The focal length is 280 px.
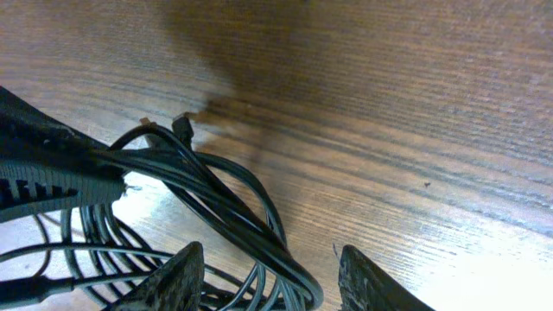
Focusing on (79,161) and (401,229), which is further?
(401,229)

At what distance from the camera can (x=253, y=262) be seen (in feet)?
0.577

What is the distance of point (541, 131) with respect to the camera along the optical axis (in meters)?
0.112

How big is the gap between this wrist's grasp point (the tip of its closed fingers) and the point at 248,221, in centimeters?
1.5

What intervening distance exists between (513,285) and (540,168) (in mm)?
55

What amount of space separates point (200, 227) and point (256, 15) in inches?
5.22

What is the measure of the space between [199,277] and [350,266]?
0.157 feet

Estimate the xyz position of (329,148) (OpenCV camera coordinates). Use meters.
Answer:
(0.028, -0.003, 0.144)

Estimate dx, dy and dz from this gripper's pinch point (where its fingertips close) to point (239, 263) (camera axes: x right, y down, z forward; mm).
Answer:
(-22, 35, 85)

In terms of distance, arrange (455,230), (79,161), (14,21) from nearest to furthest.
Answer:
(79,161)
(455,230)
(14,21)

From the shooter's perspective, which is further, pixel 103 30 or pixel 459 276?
pixel 103 30

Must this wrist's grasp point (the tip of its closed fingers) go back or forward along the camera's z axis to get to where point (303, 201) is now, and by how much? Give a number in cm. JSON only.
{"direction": "forward", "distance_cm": 6.0}

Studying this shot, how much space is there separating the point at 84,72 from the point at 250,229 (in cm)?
17.6

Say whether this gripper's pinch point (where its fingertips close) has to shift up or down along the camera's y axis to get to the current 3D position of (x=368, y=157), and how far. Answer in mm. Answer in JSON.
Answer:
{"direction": "up", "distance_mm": 33}

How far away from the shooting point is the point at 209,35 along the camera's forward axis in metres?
0.155

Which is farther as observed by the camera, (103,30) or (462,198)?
(103,30)

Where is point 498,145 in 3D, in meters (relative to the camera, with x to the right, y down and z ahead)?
(0.096, -0.004, 0.118)

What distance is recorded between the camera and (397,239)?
141 millimetres

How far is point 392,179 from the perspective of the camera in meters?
0.136

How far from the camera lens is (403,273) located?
5.63 inches

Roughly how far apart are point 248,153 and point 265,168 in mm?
13

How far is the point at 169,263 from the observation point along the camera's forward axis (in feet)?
0.247

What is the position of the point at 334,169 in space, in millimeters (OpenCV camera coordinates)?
(31, 8, 145)

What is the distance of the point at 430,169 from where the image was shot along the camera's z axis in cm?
12.9

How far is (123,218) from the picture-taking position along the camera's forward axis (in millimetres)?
210

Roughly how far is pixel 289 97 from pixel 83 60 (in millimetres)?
151

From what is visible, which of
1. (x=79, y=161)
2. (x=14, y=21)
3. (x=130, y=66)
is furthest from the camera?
(x=14, y=21)
